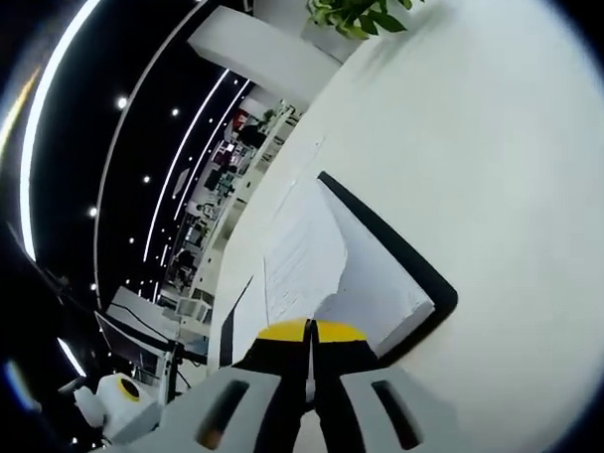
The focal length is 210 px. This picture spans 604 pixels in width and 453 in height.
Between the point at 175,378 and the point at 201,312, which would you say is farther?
the point at 201,312

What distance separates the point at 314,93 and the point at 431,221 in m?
2.741

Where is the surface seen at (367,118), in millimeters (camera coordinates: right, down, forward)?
(112, -187, 317)

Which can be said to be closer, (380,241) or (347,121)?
(380,241)

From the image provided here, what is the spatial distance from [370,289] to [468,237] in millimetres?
83

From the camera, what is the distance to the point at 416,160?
0.586 ft

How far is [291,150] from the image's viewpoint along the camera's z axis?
74.9 centimetres

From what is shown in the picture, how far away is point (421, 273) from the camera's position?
0.127 metres

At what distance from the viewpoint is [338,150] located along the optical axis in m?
0.360

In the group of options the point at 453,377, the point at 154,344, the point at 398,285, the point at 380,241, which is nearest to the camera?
the point at 453,377

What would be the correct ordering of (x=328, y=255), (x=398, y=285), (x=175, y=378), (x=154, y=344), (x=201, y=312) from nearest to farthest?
1. (x=398, y=285)
2. (x=328, y=255)
3. (x=175, y=378)
4. (x=154, y=344)
5. (x=201, y=312)

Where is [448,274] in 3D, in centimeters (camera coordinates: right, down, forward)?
(9.5, 3.1, 11.0)

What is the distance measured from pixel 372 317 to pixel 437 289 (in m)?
0.051

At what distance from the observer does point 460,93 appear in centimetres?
14.4

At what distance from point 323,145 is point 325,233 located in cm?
27.9

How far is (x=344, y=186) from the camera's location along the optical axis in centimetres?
28.4

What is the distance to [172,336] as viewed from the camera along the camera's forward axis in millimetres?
3258

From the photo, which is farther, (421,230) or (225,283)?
(225,283)

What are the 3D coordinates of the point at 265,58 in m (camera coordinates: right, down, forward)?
(-0.468, -2.125, 1.987)

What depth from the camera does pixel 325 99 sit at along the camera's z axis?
2.366ft

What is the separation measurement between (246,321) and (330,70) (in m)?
2.965

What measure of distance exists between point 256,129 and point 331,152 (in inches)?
172.50

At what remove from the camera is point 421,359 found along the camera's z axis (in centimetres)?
9.6
